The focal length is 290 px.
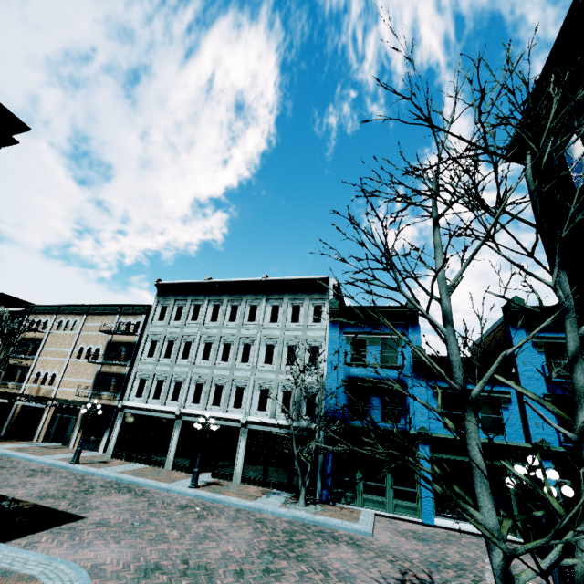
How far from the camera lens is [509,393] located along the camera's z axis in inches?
599

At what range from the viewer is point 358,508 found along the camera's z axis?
14992mm

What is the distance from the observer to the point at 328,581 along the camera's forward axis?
8.22 metres

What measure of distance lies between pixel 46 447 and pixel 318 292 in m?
23.5

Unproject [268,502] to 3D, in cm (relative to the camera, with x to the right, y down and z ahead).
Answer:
(-115, 1042, 1447)

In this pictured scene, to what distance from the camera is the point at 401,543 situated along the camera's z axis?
11.6m

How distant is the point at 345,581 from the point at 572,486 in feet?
40.4

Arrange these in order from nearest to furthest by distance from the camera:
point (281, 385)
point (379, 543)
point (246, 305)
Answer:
point (379, 543) < point (281, 385) < point (246, 305)

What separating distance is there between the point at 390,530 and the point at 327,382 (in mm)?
7394

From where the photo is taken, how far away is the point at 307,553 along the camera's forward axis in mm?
9805

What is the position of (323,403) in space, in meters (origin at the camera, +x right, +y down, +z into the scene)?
(1.95, 6.94, 18.12)

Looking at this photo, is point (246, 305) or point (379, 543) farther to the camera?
point (246, 305)

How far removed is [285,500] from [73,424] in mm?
19537

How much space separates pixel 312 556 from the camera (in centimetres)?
965

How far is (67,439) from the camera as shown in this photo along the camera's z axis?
23.4 metres

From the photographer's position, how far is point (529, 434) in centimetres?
1439

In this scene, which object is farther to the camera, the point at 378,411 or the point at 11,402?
the point at 11,402

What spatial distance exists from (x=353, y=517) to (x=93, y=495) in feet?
38.8

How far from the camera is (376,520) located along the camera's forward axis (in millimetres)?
14023

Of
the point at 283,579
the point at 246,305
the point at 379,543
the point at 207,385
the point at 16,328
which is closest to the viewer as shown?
the point at 283,579

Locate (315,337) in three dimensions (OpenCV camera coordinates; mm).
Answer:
(1580, 3067, 19828)

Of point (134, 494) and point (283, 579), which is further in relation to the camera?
point (134, 494)

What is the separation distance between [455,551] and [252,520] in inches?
319
